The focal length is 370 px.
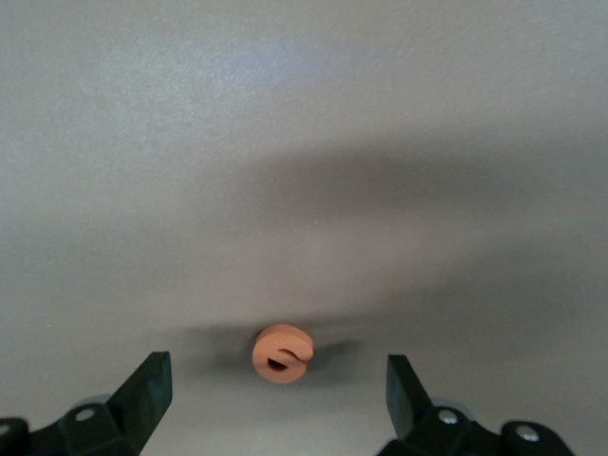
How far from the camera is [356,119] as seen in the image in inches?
5.65

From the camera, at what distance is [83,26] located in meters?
0.14

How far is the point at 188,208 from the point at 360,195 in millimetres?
73

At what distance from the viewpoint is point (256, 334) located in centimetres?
17.0

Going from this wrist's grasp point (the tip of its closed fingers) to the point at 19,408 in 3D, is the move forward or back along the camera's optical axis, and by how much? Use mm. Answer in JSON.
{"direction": "forward", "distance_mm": 22}

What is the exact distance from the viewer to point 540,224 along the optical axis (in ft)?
0.50

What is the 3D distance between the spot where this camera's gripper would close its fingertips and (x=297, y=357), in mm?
8

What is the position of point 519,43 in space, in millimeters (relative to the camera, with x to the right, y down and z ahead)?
(79, -69, 134)

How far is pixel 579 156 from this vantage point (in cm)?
14.4

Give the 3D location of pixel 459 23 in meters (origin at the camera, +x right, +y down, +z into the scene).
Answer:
(0.056, -0.076, 0.133)

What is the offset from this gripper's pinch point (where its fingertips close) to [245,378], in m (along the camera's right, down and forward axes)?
(-0.018, 0.012, 0.012)

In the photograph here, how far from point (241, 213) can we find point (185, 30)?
7.3 centimetres

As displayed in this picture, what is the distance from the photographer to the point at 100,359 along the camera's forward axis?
0.18 metres

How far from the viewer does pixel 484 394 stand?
6.81 inches

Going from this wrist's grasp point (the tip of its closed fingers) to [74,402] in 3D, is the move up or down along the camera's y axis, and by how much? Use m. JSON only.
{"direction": "down", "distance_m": 0.028}

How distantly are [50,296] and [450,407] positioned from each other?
0.17 meters

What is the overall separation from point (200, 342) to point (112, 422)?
0.226 feet

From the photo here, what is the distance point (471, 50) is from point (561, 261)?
95 mm

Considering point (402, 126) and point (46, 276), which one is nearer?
point (402, 126)

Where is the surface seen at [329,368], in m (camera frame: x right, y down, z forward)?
(0.011, 0.065, 0.173)

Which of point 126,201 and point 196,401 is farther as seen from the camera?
point 196,401

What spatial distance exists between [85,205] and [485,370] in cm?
19.4

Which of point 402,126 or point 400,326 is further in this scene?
point 400,326

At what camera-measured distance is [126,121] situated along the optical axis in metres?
0.15

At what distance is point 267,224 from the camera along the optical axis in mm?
156
